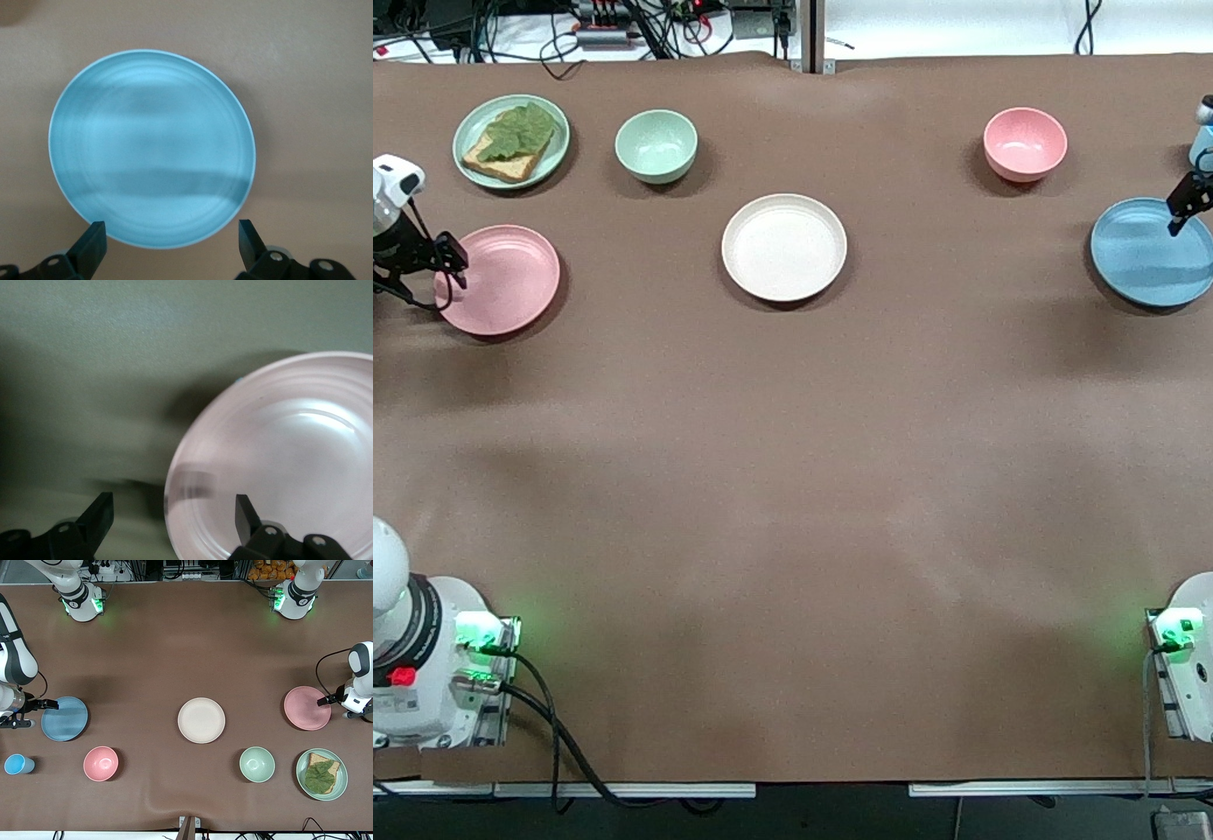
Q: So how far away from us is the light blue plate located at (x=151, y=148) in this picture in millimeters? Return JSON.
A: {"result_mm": 235}
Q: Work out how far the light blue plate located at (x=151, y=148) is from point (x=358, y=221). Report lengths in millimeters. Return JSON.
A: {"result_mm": 233}
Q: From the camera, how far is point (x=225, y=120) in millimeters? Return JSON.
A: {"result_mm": 217}
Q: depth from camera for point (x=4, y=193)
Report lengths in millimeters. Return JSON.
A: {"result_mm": 268}
